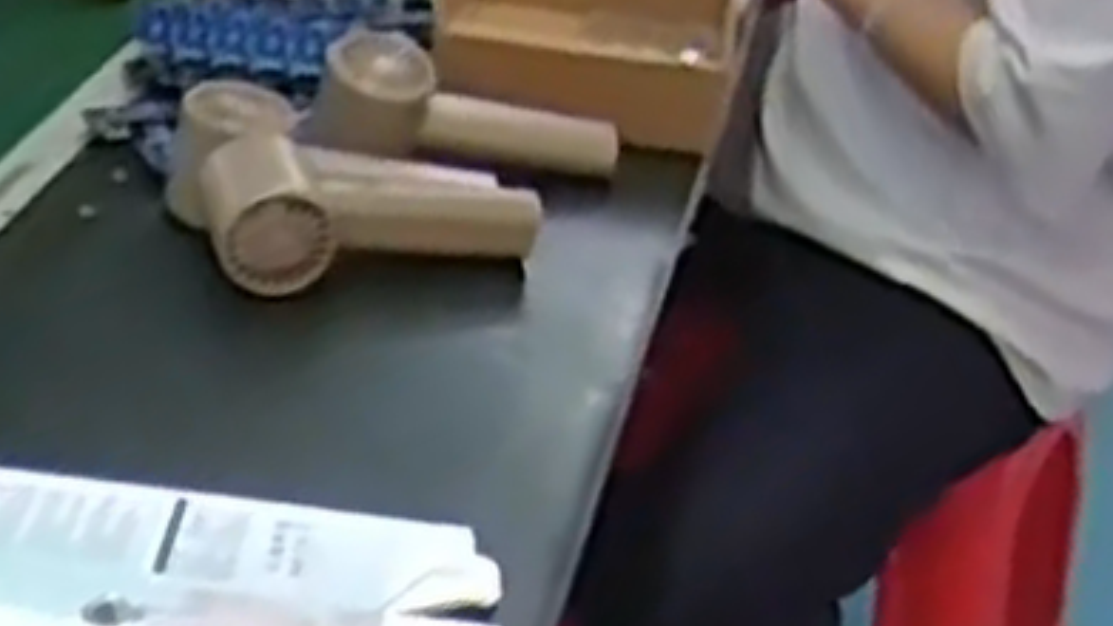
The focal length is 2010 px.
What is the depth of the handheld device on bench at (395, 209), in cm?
94.6
